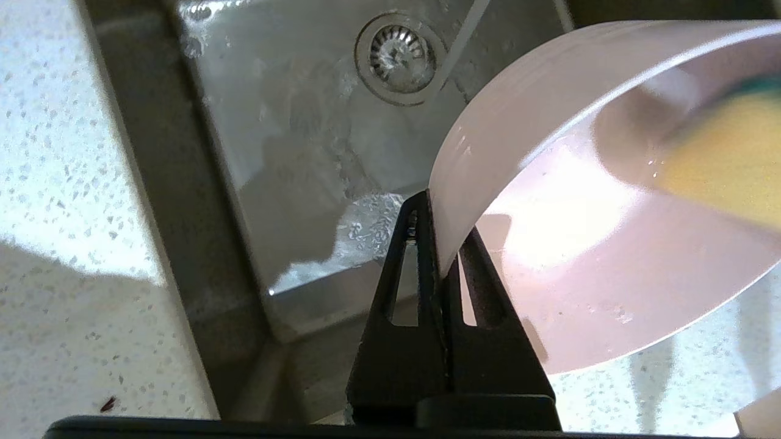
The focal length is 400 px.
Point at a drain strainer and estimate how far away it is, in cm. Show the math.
Pixel: (399, 47)
Opposite edges: (358, 40), (433, 74)
Apparent size = √((433 − 358)² + (74 − 40)²) = 82 px
True size ≈ 10.0 cm
Depth = focal length × true size / apparent size = 400 × 10.0 / 82 = 48.8 cm
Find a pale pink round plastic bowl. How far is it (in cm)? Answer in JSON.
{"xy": [622, 260], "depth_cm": 18.1}
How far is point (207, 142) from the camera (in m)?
0.417
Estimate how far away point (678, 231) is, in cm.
16.9
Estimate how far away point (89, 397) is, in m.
0.196
